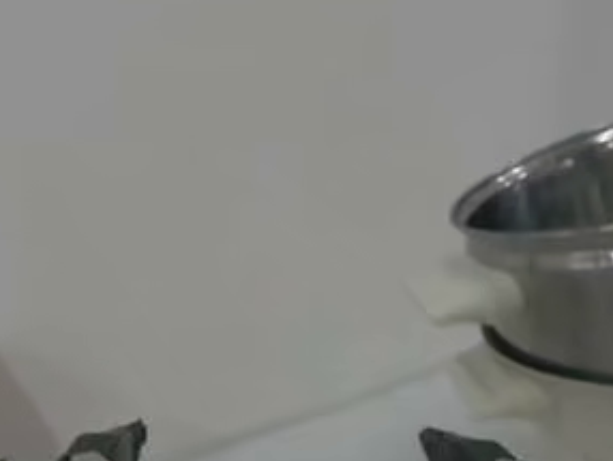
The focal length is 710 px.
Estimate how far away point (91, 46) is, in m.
0.720
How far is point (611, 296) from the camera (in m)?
0.307
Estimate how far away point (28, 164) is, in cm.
74.5
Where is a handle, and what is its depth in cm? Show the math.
Pixel: (466, 292)
Edge pixels: (429, 314), (503, 272)
Size in pixels = √((503 − 429)² + (314 − 272)²) = 85 px
Physical size ≈ 4.4 cm
Distance = focal length × physical size ÷ size in pixels = 710 × 4.4 ÷ 85 = 36.8 cm
